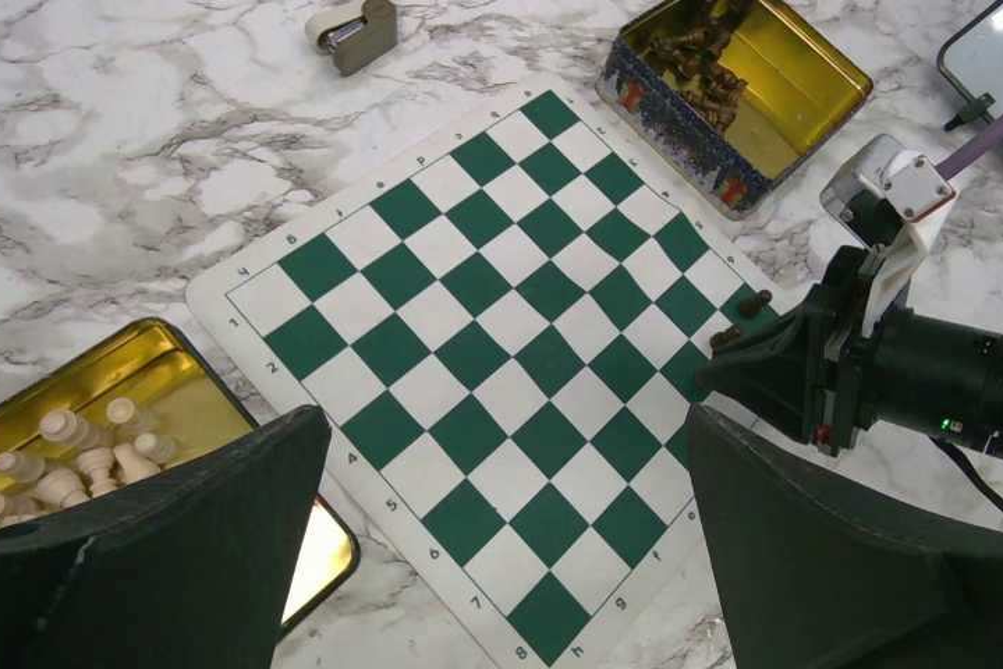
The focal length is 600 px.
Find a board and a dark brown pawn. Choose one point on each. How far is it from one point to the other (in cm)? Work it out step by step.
Board: at (489, 303), depth ≈ 41.1 cm
Dark brown pawn: at (751, 305), depth ≈ 44.5 cm
Difference across the image ≈ 19.1 cm
Depth difference = 44.5 - 41.1 = 3.4 cm
Total distance = √(difference across the image² + depth difference²) = √(19.1² + 3.4²) = 19.4 cm
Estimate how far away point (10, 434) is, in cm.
29.6
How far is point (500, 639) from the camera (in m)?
0.339
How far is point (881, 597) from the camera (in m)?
0.067
